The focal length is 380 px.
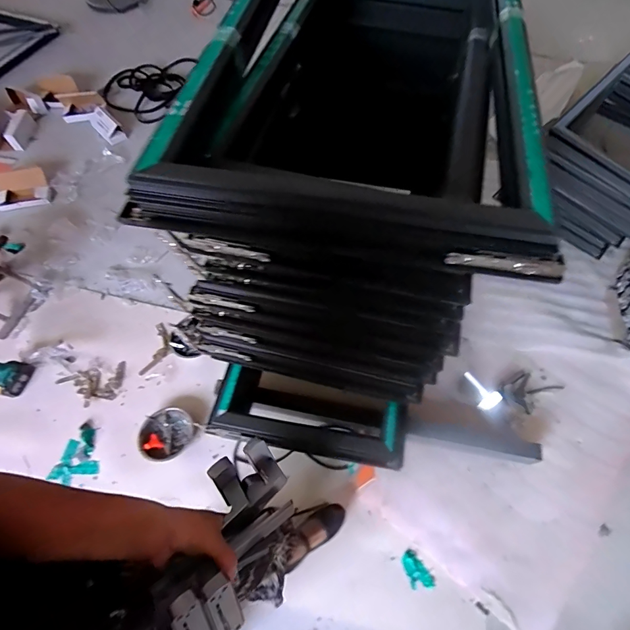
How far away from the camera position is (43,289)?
1691 mm

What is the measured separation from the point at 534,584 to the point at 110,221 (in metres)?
2.282

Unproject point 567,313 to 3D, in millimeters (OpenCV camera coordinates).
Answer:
(1105, -6, 1547)

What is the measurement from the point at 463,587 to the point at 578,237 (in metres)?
1.557

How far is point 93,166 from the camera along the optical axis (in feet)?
6.642

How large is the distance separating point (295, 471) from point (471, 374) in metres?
0.740

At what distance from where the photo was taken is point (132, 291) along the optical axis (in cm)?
170.7

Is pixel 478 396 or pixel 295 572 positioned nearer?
pixel 295 572

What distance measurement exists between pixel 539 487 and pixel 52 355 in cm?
184.7

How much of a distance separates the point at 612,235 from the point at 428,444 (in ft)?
4.393

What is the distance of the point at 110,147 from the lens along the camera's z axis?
213.2 centimetres

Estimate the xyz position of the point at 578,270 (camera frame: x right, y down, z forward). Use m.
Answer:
(1.217, -0.202, 1.622)

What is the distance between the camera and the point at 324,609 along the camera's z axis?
1.158m

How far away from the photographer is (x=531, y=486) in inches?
49.54

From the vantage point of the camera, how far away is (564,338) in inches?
59.96

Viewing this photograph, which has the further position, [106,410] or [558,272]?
[106,410]

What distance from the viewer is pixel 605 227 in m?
1.624

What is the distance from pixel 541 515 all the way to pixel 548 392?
17.70 inches

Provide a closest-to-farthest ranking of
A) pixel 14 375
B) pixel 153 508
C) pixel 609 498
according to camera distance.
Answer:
pixel 153 508
pixel 609 498
pixel 14 375

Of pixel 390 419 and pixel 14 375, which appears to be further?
pixel 14 375

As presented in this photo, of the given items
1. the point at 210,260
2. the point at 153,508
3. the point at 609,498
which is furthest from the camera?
the point at 609,498

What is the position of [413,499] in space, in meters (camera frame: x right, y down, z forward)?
(0.329, 0.602, 1.226)

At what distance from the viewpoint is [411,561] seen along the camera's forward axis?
3.886ft
